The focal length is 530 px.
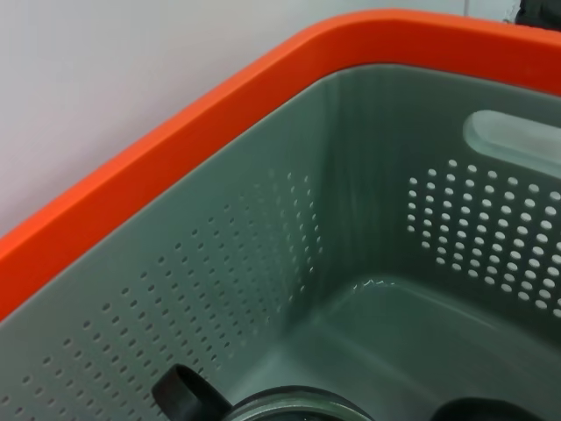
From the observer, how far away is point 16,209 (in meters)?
0.200

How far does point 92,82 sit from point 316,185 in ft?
0.432

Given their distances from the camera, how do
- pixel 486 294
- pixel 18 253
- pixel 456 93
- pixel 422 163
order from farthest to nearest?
pixel 486 294 → pixel 422 163 → pixel 456 93 → pixel 18 253

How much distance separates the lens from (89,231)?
200 millimetres

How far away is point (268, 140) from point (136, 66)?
0.223ft

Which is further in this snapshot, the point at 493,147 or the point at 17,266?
the point at 493,147

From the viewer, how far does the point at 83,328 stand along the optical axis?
21.7 centimetres

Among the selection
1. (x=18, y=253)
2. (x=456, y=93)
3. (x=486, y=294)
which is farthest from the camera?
(x=486, y=294)

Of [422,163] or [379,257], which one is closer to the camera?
[422,163]

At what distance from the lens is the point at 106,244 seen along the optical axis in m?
0.208

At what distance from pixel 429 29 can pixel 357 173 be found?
0.289ft

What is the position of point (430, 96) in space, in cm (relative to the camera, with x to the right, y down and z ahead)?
(7.3, -5.5, 25.1)

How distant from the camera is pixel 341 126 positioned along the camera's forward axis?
0.891 feet

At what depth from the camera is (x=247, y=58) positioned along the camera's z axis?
254 mm

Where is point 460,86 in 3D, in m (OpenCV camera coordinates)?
(0.083, -0.057, 0.240)

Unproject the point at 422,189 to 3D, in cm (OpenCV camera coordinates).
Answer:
(8.0, -1.3, 29.2)

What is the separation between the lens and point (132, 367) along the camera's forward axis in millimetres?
249

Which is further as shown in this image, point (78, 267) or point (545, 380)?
point (545, 380)

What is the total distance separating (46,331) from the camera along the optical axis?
0.671 feet

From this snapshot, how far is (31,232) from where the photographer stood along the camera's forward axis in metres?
0.184

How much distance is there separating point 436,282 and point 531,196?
0.102m

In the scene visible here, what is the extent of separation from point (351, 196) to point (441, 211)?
50 mm

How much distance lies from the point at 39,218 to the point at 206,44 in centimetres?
10.2
